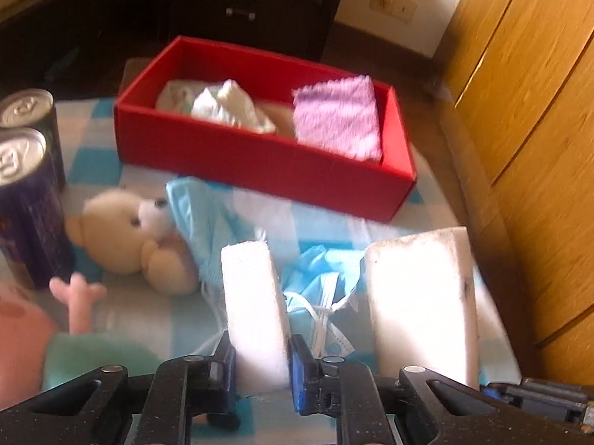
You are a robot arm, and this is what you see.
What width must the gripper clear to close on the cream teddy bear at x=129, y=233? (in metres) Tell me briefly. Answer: The cream teddy bear at x=129, y=233 measures 0.058 metres across.
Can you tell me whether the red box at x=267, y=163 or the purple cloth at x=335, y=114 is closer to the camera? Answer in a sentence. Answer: Between the red box at x=267, y=163 and the purple cloth at x=335, y=114, the one that comes first in depth is the red box.
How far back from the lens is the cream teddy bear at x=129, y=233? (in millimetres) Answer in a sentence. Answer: The camera is separated from the cream teddy bear at x=129, y=233 by 247 millimetres.
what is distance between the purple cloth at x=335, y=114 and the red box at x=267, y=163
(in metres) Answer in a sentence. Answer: The vector from the purple cloth at x=335, y=114 to the red box at x=267, y=163 has a length of 0.162 metres.
